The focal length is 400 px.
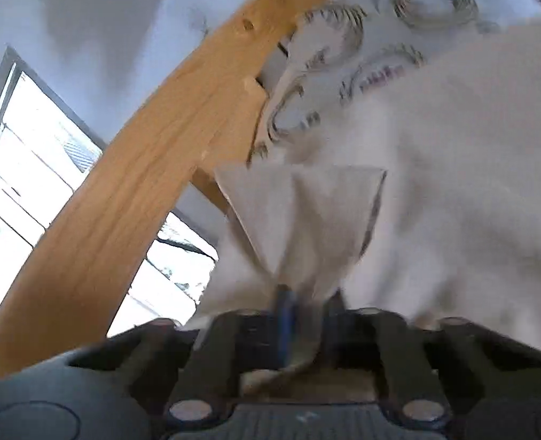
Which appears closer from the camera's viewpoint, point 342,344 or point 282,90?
point 342,344

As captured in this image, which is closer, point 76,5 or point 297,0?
point 297,0

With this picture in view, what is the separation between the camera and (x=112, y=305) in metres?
0.202

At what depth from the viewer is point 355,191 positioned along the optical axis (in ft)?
0.559

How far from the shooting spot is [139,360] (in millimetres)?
79

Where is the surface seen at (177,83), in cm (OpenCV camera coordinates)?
(-7.1, -10.1, 27.8)

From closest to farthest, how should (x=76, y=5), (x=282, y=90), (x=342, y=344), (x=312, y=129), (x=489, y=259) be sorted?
(x=342, y=344) < (x=489, y=259) < (x=312, y=129) < (x=282, y=90) < (x=76, y=5)

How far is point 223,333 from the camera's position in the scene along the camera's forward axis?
92mm

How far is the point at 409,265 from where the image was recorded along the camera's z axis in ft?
0.574

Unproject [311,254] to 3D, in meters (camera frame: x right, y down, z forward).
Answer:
(0.017, 0.014, 0.164)

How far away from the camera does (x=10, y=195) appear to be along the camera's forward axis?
1597mm

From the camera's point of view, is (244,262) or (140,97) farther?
(140,97)

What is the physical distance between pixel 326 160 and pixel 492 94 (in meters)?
0.105

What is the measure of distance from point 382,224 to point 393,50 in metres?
0.132

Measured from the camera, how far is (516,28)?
0.639ft

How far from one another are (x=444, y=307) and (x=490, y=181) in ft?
0.222

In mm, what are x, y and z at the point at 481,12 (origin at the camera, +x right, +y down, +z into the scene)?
(140, -140, 212)

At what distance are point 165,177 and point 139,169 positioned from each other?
0.020 meters

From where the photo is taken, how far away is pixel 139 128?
0.244m

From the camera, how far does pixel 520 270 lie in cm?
14.5

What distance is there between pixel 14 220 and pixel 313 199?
193.0cm

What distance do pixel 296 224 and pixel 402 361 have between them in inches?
4.01

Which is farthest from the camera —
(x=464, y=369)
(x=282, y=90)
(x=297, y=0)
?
(x=297, y=0)
